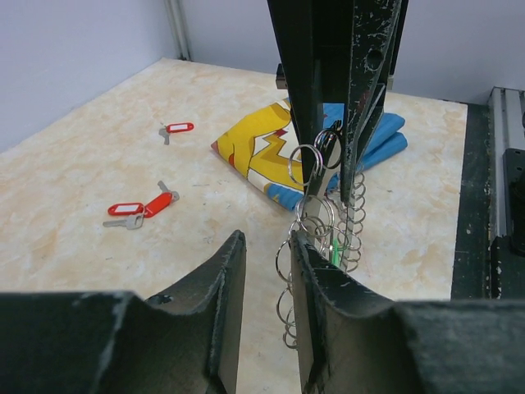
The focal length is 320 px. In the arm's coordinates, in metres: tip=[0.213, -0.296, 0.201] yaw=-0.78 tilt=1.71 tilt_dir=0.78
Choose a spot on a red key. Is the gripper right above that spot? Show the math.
Red key: at (125, 208)
Going straight down, the gripper lands at: (288, 380)
Offset right in the picture ≈ -0.208 m
Offset up in the picture ≈ 0.205 m
Picture right, in the arm's axes = (cos(yaw), sin(yaw)) = (cos(-0.78), sin(-0.78)) = (0.711, -0.703)
Picture up, in the arm's axes = (-sin(yaw), cos(yaw)) = (0.703, 0.711)
Move = offset right × picture right + offset up × picture up = -0.208 × (0.711, -0.703) + 0.205 × (0.703, 0.711) = (-0.004, 0.292) m
New position = tip + move = (0.213, -0.296) + (-0.004, 0.292) = (0.209, -0.004) m
Length of the move = √((-0.004)² + 0.292²) = 0.292 m
Lined up (within 0.02 m)? 0.292 ≥ 0.02, so no
